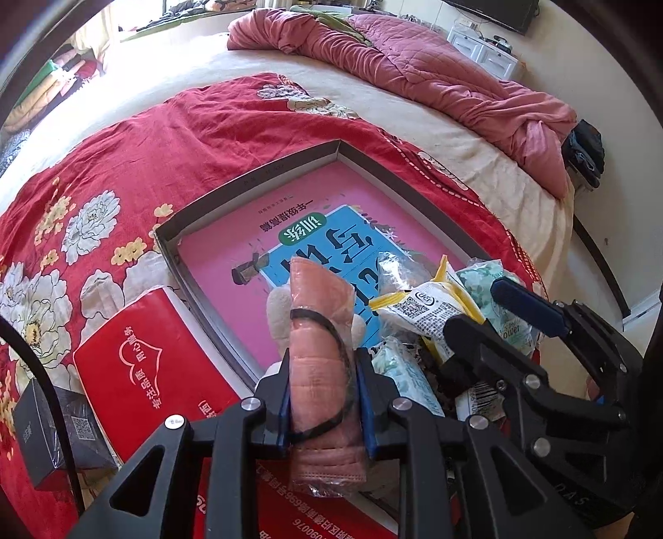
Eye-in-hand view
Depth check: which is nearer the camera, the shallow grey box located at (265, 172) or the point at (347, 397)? Comparing the shallow grey box located at (265, 172) with the point at (347, 397), the nearer to the camera is the point at (347, 397).
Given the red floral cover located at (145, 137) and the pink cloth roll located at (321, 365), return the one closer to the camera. Comparing how far the red floral cover located at (145, 137) and the pink cloth roll located at (321, 365) are from the camera, the nearer is the pink cloth roll.
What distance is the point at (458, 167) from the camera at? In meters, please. The estimated depth of the point at (458, 167) from the camera is 0.332 meters.
